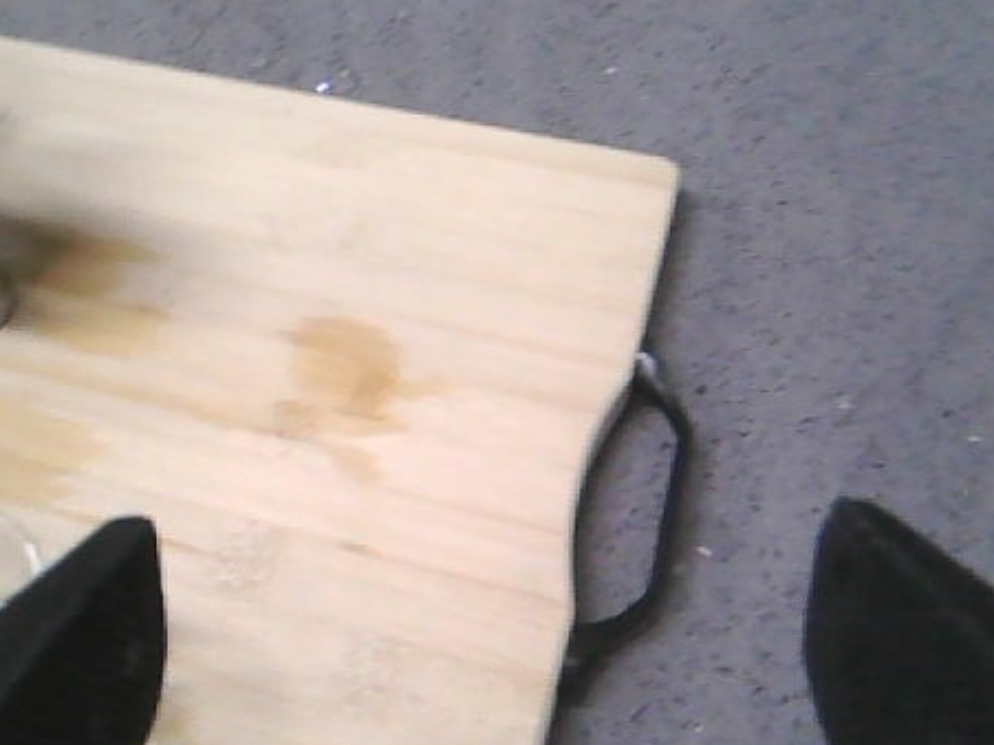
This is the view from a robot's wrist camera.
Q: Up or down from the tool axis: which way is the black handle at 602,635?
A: You'd move down.
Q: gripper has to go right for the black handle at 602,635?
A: Yes
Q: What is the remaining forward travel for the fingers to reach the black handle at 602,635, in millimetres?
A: Roughly 127 millimetres ahead of the tips.
